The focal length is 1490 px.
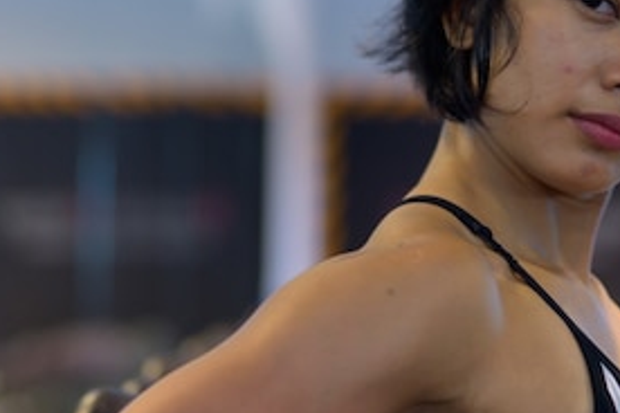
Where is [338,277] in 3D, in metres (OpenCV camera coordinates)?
(0.01, 0.03, 0.71)

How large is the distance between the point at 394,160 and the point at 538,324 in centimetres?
813

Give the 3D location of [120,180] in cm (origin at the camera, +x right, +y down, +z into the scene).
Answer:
(-111, -15, 863)

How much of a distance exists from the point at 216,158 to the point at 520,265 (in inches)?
324

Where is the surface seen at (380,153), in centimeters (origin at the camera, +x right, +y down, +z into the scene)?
(42, -32, 897)

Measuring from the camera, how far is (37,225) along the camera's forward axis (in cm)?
835

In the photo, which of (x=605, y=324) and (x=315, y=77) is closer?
(x=605, y=324)

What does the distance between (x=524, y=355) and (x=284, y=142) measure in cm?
812

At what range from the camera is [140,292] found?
28.6 feet

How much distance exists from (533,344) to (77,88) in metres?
7.85

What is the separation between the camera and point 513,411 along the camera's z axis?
761 millimetres

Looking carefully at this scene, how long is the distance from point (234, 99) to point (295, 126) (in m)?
0.44

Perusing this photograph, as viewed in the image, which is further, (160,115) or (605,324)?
(160,115)

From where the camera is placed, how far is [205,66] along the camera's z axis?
29.4 feet

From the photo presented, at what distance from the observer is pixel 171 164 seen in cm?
884

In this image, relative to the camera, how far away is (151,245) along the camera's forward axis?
873 cm

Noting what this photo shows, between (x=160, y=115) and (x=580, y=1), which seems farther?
(x=160, y=115)

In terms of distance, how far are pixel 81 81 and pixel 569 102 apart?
7801 mm

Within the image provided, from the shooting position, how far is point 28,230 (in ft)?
27.2

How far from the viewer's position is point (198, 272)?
892cm

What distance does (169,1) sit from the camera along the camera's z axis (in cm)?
828
